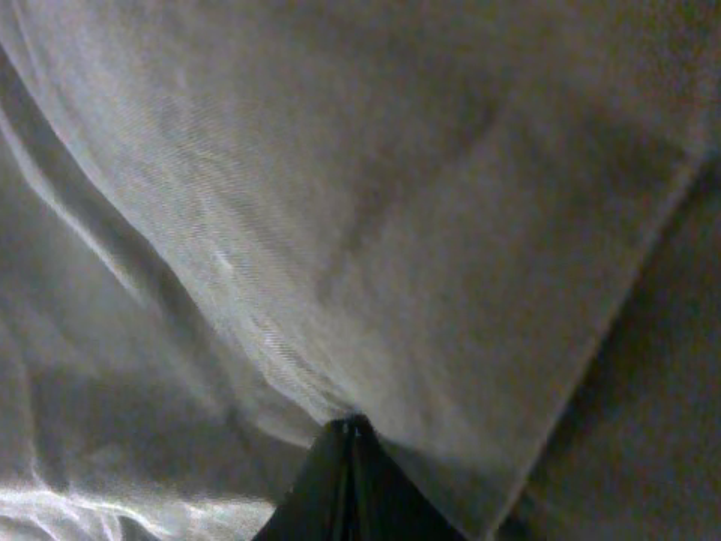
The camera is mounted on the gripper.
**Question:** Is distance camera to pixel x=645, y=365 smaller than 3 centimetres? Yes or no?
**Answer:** no

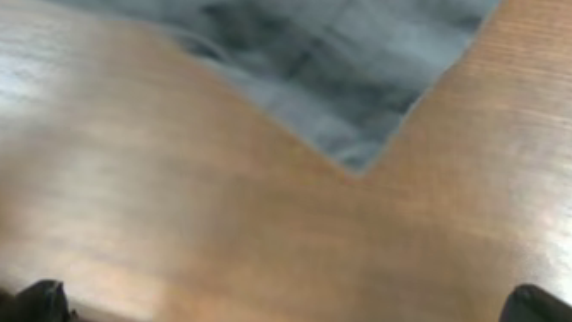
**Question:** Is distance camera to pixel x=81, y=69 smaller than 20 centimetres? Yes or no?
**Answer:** no

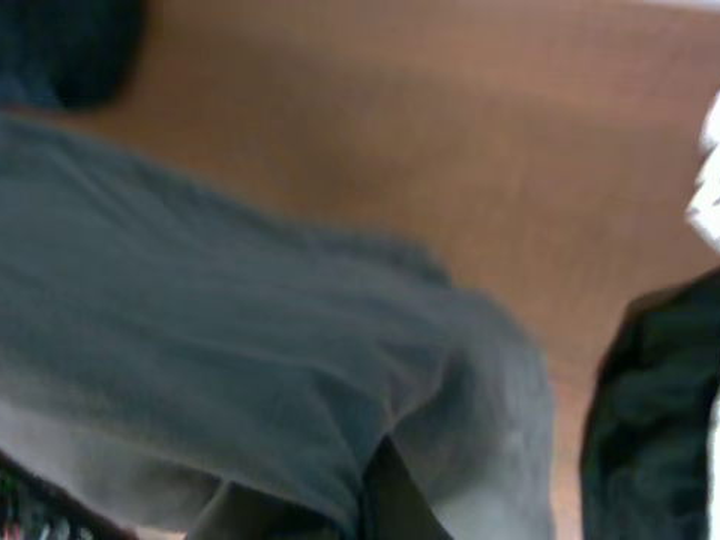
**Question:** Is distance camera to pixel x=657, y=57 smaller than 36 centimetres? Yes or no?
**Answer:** no

